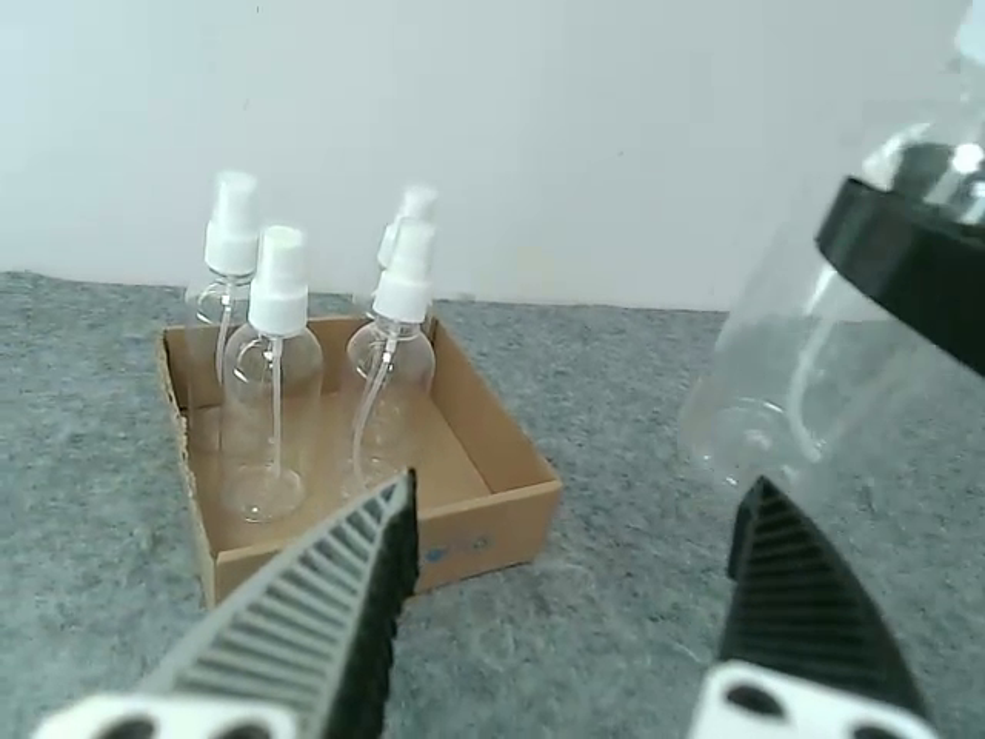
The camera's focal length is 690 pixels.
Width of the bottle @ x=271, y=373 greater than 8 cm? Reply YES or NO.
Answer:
NO.
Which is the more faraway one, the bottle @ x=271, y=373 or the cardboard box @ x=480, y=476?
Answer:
cardboard box
